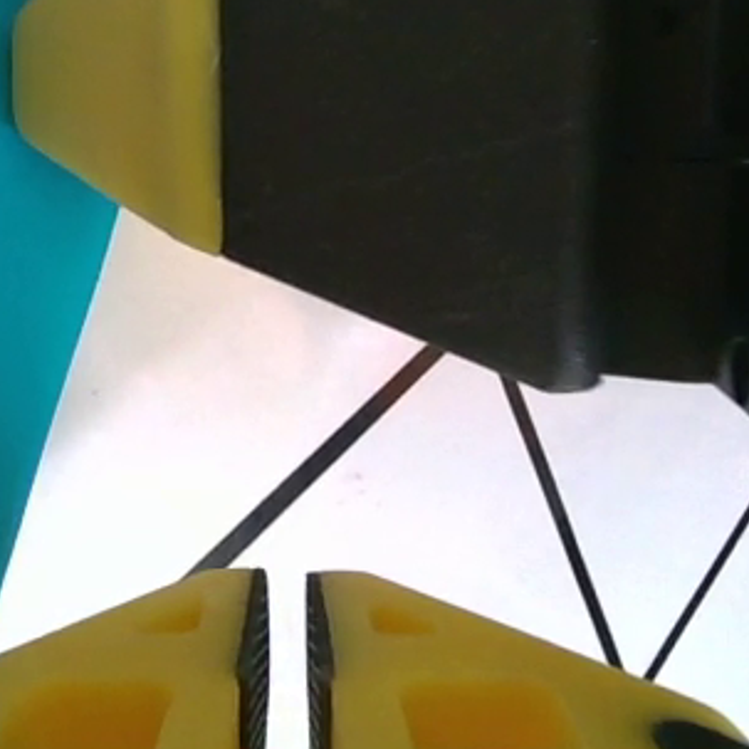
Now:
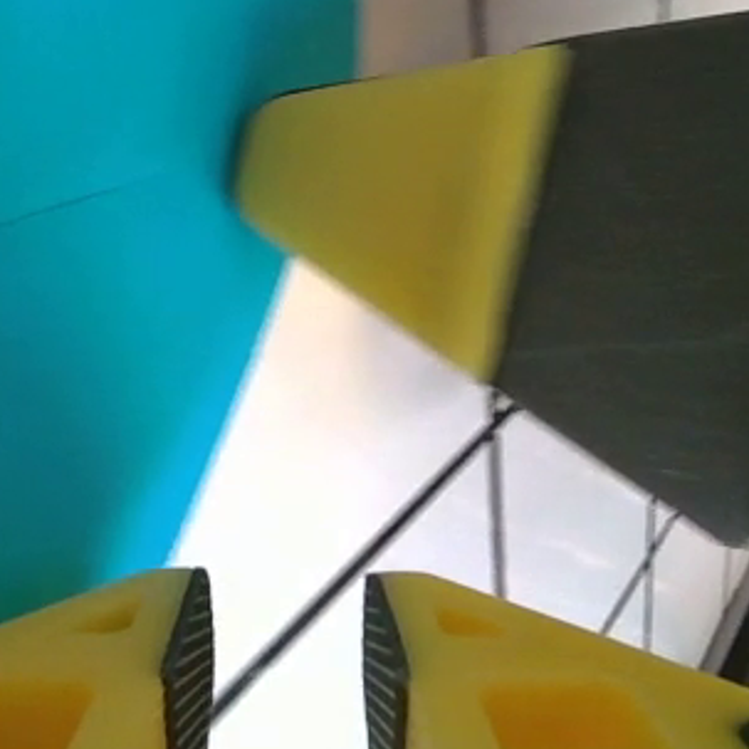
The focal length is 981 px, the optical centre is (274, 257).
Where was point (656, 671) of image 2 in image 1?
on the gripper
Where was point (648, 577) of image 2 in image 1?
out of view
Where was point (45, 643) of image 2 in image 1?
on the gripper
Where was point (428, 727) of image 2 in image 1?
on the gripper
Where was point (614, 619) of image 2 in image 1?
out of view
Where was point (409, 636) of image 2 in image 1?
on the gripper
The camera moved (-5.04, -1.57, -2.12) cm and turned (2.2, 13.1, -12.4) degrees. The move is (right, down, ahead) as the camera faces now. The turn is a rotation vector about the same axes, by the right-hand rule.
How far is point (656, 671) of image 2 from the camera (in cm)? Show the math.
In image 1: it moves with the camera, so can't triangulate
Depth ≈ 7.0 cm
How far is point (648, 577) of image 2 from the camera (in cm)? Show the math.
In image 1: out of view, so can't triangulate
Depth ≈ 30.7 cm
